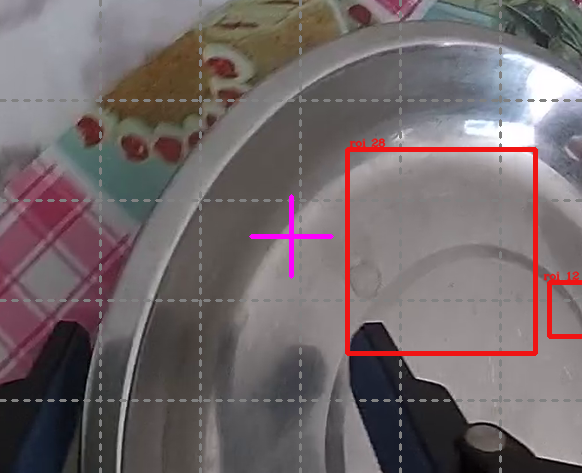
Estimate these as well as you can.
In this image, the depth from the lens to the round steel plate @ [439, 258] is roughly 16.3 cm.
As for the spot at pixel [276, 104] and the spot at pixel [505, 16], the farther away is the spot at pixel [505, 16].
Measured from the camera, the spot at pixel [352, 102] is 14.2 cm away.
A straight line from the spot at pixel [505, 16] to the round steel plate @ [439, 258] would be 12.7 cm long.
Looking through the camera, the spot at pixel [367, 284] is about 15.2 cm away.
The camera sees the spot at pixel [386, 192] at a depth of 16.1 cm.
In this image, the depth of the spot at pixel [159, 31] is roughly 15.5 cm.
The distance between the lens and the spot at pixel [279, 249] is 14.3 cm.
